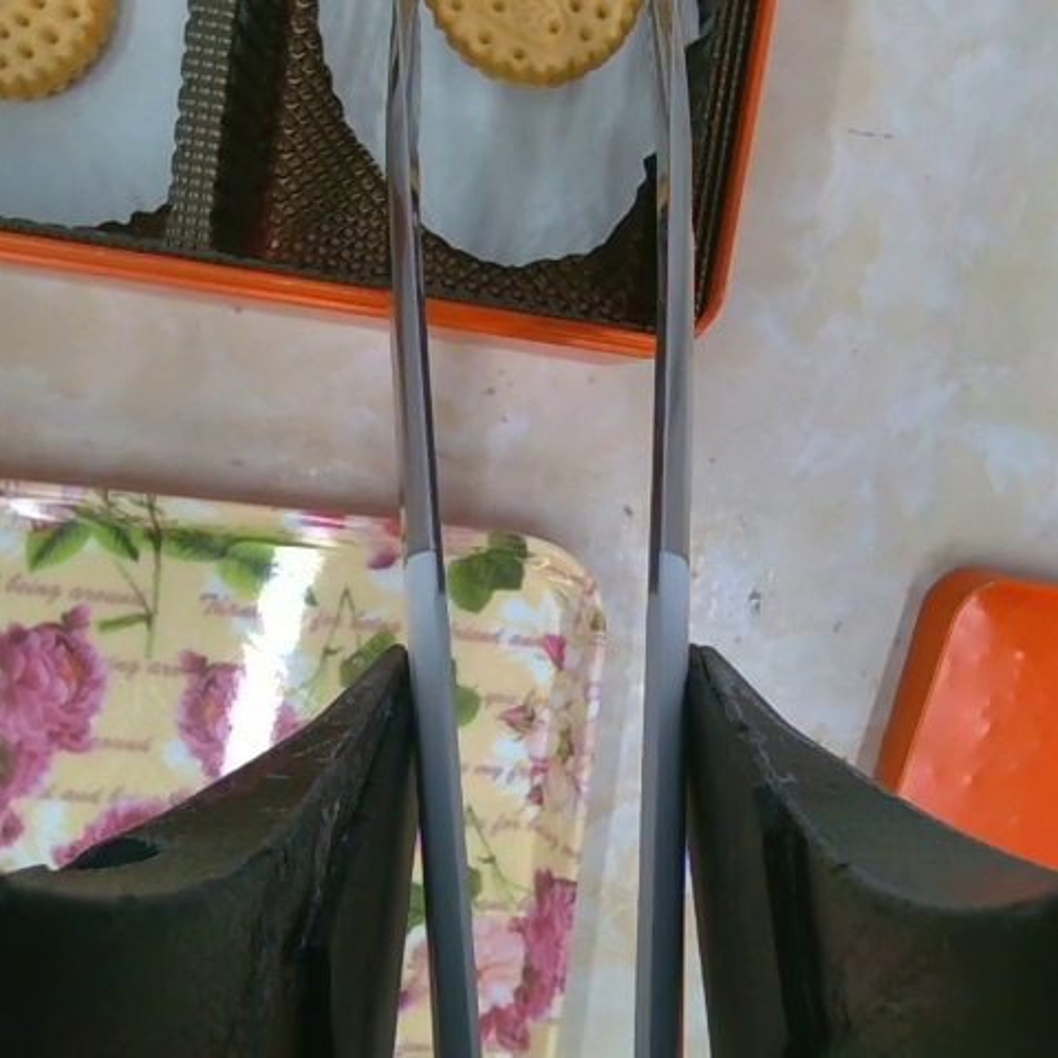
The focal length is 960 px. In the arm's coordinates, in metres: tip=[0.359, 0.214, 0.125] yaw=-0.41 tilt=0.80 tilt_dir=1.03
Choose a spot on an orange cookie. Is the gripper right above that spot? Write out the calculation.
Orange cookie: pixel (9, 49)
Where the gripper would land: (512, 583)
Error right in the image ~ -0.111 m
Error up in the image ~ 0.121 m
Image right, in the arm's axes = (cos(yaw), sin(yaw)) = (cos(-0.41), sin(-0.41)) = (0.917, -0.399)
Image up, in the arm's axes = (-sin(yaw), cos(yaw)) = (0.399, 0.917)
Move = error right * image right + error up * image up = -0.111 * (0.917, -0.399) + 0.121 * (0.399, 0.917) = (-0.054, 0.155) m
Target = tip + move = (0.359, 0.214) + (-0.054, 0.155) = (0.305, 0.369) m
Length of the move = sqrt((-0.054)**2 + 0.155**2) = 0.164 m
Lined up (within 0.02 m)? 0.164 >= 0.02, so no
